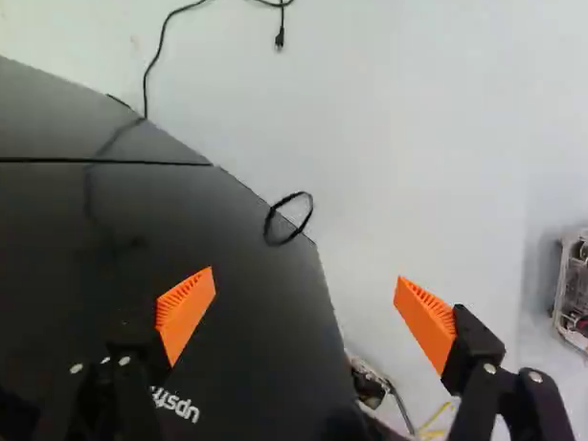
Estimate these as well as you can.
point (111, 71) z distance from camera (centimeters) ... 80.9
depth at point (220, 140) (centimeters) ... 84.8
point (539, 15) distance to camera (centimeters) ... 73.3
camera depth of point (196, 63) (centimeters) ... 79.9
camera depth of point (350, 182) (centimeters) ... 87.4
